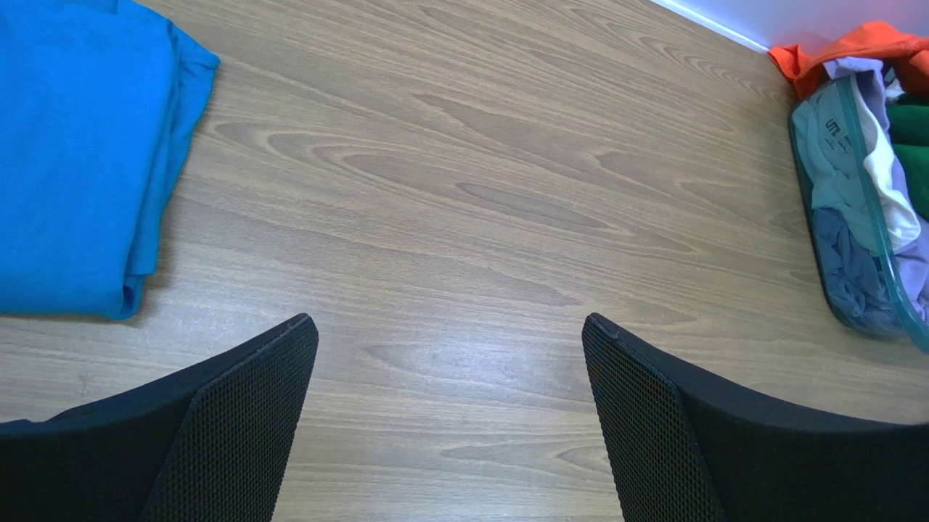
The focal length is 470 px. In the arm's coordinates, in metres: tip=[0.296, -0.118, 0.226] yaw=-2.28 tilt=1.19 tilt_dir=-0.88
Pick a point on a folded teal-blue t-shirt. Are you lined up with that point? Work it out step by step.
Folded teal-blue t-shirt: at (76, 163)
Spot straight below the gripper: (348, 371)
Error right in the picture ~ -0.169 m
Error up in the picture ~ 0.112 m
Picture right, in the arm's axes = (cos(yaw), sin(yaw)) = (cos(-2.28), sin(-2.28)) = (-0.651, -0.759)
Picture up, in the arm's axes = (-sin(yaw), cos(yaw)) = (0.759, -0.651)
Move = error right * picture right + error up * picture up = -0.169 * (-0.651, -0.759) + 0.112 * (0.759, -0.651) = (0.195, 0.055) m
Target = tip + move = (0.296, -0.118) + (0.195, 0.055) = (0.491, -0.063) m
Length of the move = sqrt(0.195**2 + 0.055**2) = 0.203 m
Lined up (within 0.02 m)? 0.203 >= 0.02, so no
